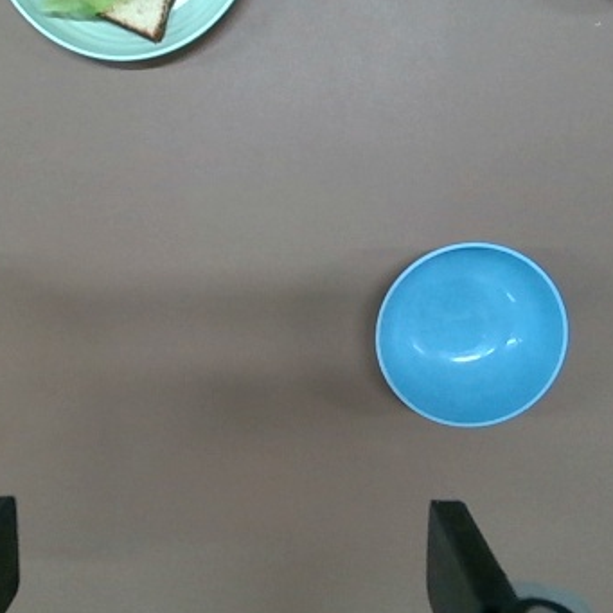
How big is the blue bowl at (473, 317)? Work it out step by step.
Actual size ≈ 13.3 cm
Edge pixels: (376, 335), (567, 335)
Size in pixels = 567 - 376 = 191 px
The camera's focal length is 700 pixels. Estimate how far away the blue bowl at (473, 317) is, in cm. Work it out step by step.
Distance = focal length · actual size / size in pixels = 700 · 13.3 / 191 = 48.7 cm
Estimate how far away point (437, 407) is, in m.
0.517
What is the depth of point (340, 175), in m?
0.528
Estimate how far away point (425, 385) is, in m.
0.528
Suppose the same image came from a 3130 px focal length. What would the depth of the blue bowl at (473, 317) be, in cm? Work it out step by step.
Distance = focal length · actual size / size in pixels = 3130 · 13.3 / 191 = 218.0 cm
